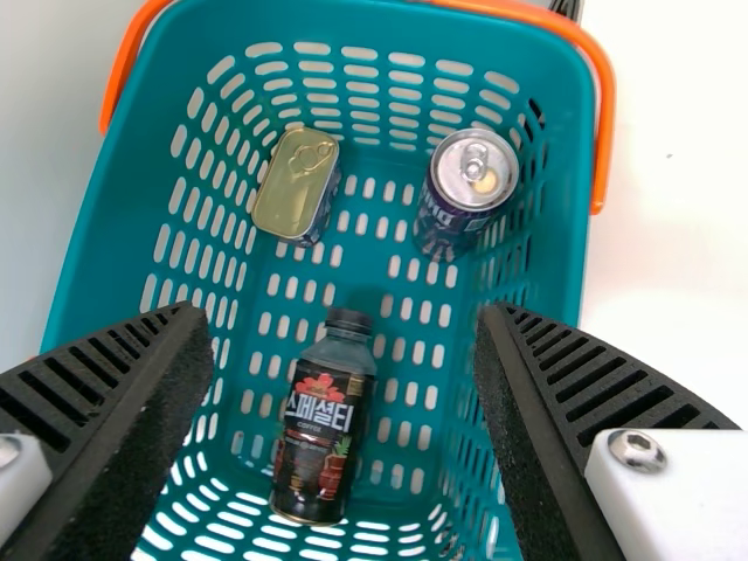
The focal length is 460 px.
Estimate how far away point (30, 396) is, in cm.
7.8
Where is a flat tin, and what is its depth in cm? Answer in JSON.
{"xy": [296, 182], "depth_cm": 39.3}
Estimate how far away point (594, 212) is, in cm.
22.7
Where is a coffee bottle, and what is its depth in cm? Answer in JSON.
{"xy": [314, 473], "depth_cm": 33.3}
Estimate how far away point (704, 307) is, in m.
0.277
